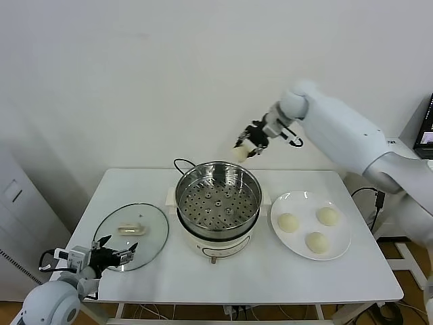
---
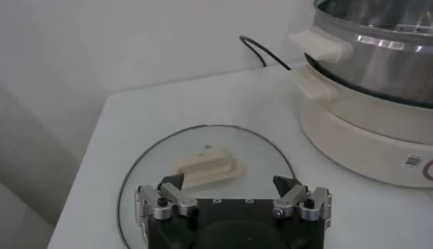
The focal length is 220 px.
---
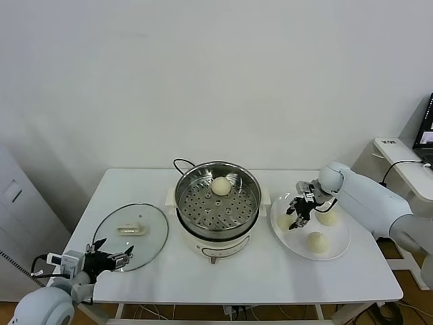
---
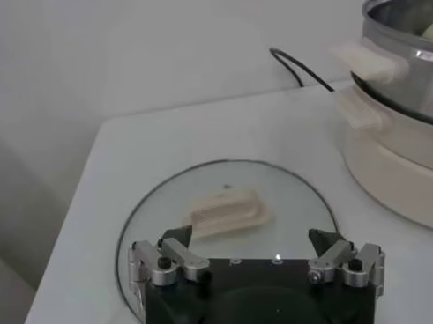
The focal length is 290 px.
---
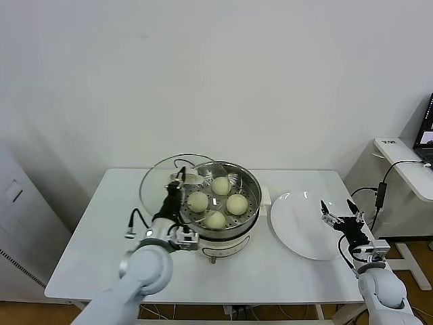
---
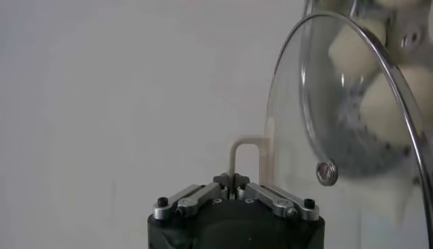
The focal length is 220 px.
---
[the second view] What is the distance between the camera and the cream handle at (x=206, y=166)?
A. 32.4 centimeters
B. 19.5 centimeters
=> A.
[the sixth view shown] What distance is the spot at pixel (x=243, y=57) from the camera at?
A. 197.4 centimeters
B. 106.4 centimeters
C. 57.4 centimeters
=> C.
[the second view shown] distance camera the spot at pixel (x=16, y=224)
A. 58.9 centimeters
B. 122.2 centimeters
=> A.
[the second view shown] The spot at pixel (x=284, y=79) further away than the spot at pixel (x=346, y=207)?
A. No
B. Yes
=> B.
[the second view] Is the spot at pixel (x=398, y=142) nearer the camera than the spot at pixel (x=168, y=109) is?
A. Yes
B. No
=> A.
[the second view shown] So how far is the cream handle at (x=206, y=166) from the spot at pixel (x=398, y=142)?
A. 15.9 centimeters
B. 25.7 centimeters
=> B.
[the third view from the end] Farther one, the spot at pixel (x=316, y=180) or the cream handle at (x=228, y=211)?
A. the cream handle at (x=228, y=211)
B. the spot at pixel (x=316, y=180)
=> B.
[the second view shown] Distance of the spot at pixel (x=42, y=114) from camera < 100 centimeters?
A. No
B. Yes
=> B.
